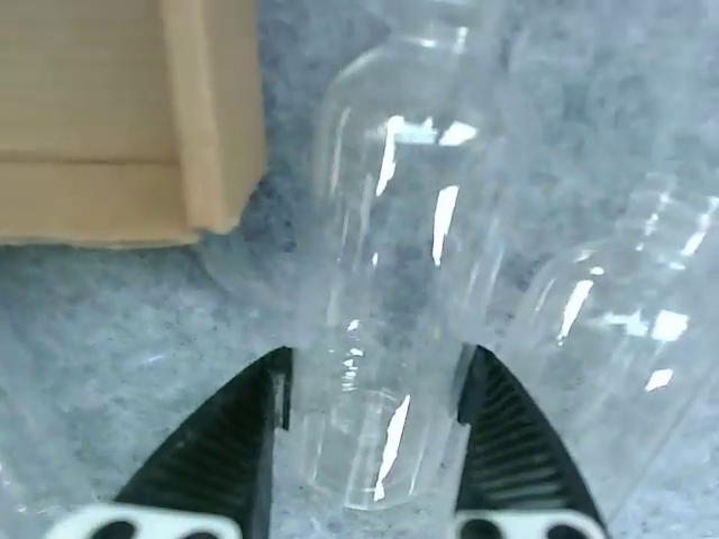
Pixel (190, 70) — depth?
~7 cm
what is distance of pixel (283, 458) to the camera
~16 cm
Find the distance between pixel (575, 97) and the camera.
~11 cm
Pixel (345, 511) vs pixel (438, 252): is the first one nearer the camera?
no
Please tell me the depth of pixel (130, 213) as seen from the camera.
~9 cm
